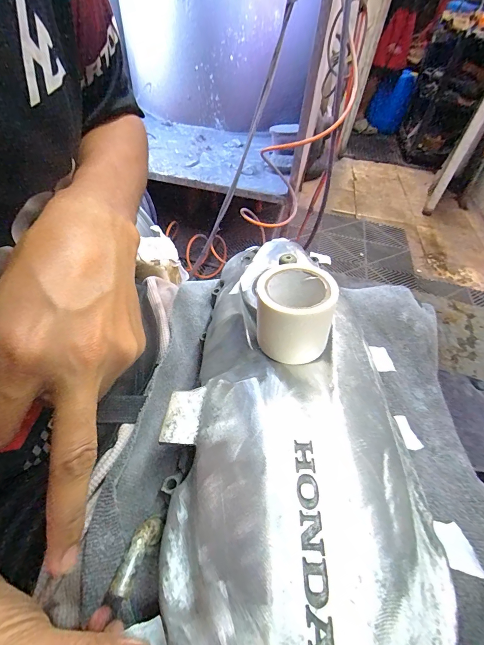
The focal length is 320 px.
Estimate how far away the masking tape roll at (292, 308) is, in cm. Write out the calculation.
Opposite edges: (297, 263), (297, 365)
True size: about 7.1 cm
Size in the image = 365 - 263 = 102 px
Depth = focal length * true size / size in the image = 320 * 7.1 / 102 = 22.3 cm
